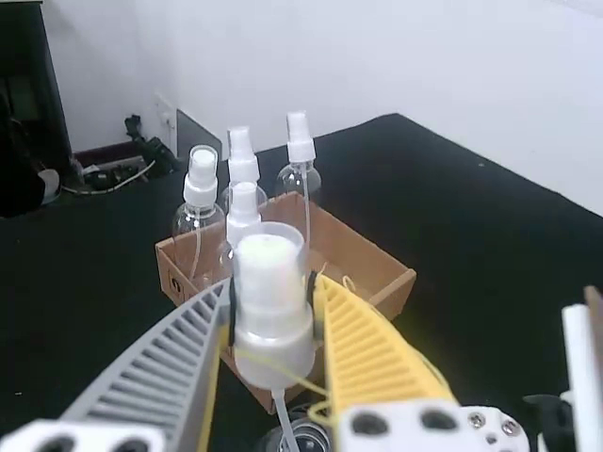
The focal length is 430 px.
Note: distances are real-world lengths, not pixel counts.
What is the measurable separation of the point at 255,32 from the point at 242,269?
101.1 centimetres

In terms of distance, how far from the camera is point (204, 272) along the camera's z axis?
1.183ft

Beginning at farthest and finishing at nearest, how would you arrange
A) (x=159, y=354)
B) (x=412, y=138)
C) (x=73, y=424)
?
1. (x=412, y=138)
2. (x=159, y=354)
3. (x=73, y=424)

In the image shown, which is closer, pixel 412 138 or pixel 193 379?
pixel 193 379

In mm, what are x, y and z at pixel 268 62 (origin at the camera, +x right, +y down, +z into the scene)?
(-51, -376, 1019)

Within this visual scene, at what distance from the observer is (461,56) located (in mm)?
654

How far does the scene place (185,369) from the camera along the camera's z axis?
3.55 inches

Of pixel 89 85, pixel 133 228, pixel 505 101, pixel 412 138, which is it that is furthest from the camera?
pixel 89 85

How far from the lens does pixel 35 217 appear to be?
0.443 meters

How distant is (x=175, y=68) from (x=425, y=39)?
94.3 cm

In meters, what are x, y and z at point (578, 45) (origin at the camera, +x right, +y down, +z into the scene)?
(0.359, -0.217, 0.530)

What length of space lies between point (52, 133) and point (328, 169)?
1.260 metres

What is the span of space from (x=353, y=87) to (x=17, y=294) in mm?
677

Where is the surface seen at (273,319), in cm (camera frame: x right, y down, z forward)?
(-0.4, 2.7, 11.9)

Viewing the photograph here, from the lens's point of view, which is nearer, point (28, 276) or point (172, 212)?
point (28, 276)

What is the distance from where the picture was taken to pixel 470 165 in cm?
65.4

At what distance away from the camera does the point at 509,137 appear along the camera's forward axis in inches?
25.04

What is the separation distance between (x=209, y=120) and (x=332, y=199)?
2.936 feet

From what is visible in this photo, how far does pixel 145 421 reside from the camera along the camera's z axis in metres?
0.077

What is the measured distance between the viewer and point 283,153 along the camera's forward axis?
624 mm

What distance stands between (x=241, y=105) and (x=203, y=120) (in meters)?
0.238

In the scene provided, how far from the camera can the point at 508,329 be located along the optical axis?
0.400 m

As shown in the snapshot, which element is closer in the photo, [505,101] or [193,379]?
[193,379]
